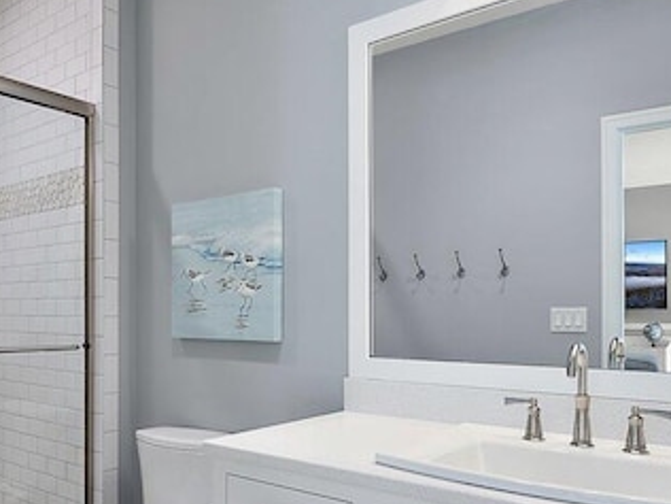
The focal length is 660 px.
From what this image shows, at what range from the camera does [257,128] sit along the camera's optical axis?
7.36ft

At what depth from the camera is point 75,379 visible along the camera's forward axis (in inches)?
94.0

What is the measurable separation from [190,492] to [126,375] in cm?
63

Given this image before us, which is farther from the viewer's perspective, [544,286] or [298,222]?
[298,222]

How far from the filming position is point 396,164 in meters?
1.93

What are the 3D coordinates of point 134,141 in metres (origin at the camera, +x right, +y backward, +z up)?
(-0.81, -2.61, 0.44)

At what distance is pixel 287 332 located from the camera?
211cm

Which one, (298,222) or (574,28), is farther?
(298,222)

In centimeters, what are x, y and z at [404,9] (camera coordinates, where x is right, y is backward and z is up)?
(18, -194, 67)

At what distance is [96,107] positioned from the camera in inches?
98.6

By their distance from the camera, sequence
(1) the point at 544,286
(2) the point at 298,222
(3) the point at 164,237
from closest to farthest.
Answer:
(1) the point at 544,286 → (2) the point at 298,222 → (3) the point at 164,237

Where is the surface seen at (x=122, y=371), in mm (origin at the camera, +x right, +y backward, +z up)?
(-850, -2487, -472)

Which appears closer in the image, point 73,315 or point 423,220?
point 423,220

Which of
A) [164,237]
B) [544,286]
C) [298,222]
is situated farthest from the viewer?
[164,237]

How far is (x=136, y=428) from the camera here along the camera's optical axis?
2.48 metres

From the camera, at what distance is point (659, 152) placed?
1.57 meters

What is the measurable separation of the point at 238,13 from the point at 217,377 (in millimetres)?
1271

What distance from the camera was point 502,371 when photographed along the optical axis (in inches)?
66.9

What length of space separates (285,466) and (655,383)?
0.84 meters

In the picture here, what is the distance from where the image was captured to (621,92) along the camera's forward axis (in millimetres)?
1632

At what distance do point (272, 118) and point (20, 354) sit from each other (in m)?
1.24

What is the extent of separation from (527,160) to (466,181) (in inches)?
6.4

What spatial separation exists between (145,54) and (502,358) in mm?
1826
